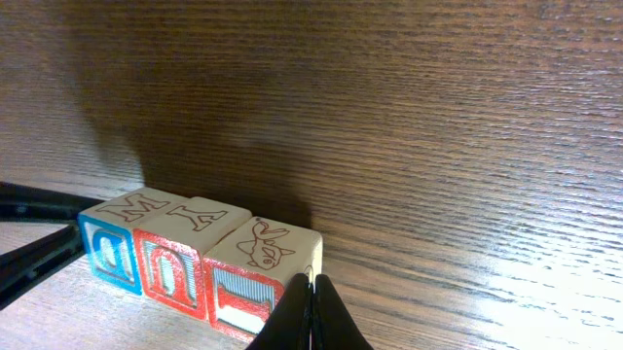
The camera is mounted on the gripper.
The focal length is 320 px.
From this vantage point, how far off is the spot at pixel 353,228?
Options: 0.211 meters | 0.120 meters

0.120 meters

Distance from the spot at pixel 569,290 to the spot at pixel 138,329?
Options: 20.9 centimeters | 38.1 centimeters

20.9 centimeters

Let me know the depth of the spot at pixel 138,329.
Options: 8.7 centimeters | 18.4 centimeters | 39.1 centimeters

18.4 centimeters

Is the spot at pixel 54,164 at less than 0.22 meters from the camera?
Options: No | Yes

Yes

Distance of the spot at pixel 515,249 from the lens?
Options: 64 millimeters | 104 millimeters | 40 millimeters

104 millimeters

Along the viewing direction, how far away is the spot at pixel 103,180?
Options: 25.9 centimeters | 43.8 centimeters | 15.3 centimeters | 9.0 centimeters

15.3 centimeters

